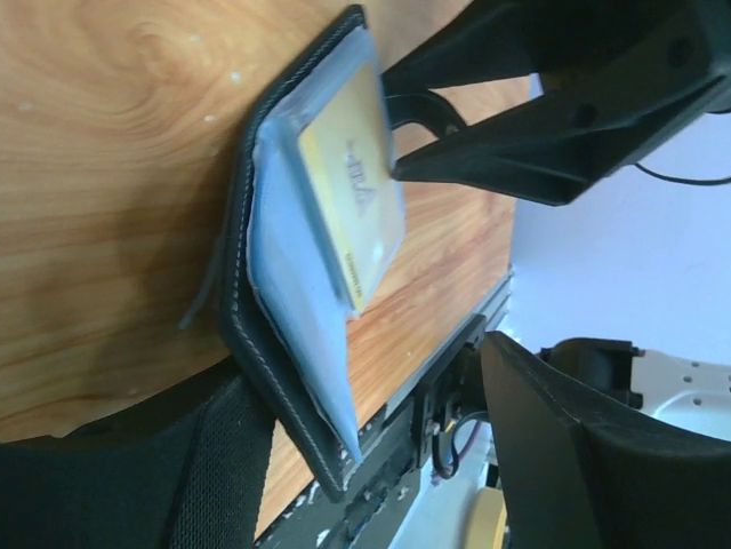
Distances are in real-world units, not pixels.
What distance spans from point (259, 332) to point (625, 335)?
2.222 ft

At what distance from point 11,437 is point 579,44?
0.23m

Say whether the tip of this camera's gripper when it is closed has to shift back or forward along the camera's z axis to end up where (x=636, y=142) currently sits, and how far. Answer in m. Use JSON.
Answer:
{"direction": "forward", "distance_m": 0.020}

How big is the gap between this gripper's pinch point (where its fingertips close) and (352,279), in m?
0.05

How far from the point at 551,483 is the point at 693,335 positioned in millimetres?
688

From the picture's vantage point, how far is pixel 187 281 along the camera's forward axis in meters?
0.14

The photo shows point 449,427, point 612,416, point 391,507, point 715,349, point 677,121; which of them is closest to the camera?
point 612,416

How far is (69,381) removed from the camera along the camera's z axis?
11.1 centimetres

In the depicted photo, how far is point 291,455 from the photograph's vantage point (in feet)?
0.68

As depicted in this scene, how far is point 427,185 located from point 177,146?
0.20 metres

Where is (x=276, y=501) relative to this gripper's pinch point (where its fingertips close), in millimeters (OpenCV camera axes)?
(-43, 73, 53)

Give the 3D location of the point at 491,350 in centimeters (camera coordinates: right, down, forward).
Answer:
(3.4, 2.0, 13.1)

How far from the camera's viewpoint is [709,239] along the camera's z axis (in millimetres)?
602

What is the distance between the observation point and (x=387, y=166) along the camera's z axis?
211 mm

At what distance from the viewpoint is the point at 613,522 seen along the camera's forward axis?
59mm

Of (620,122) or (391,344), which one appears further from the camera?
(391,344)

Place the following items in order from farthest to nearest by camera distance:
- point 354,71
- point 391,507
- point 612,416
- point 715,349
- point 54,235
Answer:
point 715,349 > point 391,507 > point 354,71 > point 54,235 > point 612,416

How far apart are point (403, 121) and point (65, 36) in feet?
0.49

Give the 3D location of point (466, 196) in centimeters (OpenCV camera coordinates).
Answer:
(8.3, -6.4, 40.2)

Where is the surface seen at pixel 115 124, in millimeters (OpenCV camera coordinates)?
(-55, -33, 112)

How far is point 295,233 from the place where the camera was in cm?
15.8

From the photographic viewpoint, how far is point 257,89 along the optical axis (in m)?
0.15

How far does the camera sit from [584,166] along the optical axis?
0.650ft

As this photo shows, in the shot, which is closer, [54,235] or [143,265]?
[54,235]

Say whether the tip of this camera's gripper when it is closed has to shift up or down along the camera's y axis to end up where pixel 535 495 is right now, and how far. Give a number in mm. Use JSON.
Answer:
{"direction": "down", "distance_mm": 22}

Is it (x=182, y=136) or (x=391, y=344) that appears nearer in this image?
(x=182, y=136)

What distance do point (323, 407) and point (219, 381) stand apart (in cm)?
5.3
